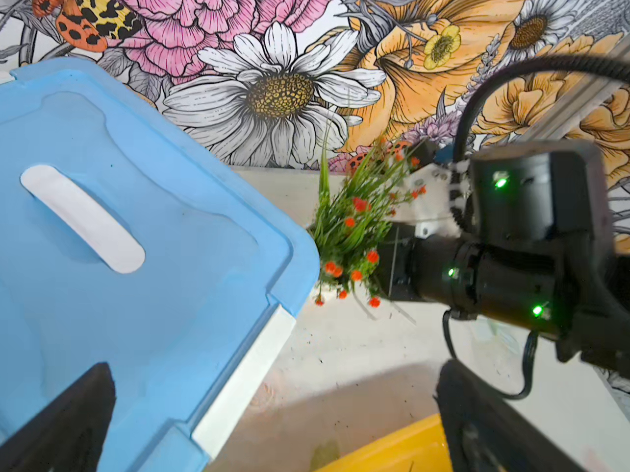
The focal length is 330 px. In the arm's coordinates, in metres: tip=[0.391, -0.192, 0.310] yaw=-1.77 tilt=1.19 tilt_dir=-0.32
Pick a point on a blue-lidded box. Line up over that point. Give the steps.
Blue-lidded box: pixel (24, 226)
Where the gripper would land: (215, 436)
Gap right in the picture: about -0.145 m
Gap up in the picture: about 0.108 m
Picture right, in the arm's axes = (cos(yaw), sin(yaw)) = (cos(-1.77), sin(-1.77)) = (-0.198, -0.980)
Picture up, in the arm's axes = (-sin(yaw), cos(yaw)) = (0.980, -0.198)
Move = gap right * picture right + gap up * picture up = -0.145 * (-0.198, -0.980) + 0.108 * (0.980, -0.198) = (0.135, 0.121) m
Target = tip + move = (0.391, -0.192) + (0.135, 0.121) = (0.526, -0.071) m
Length of the move = sqrt(0.135^2 + 0.121^2) = 0.181 m
Lined up already (within 0.02 m)? 0.181 >= 0.02, so no
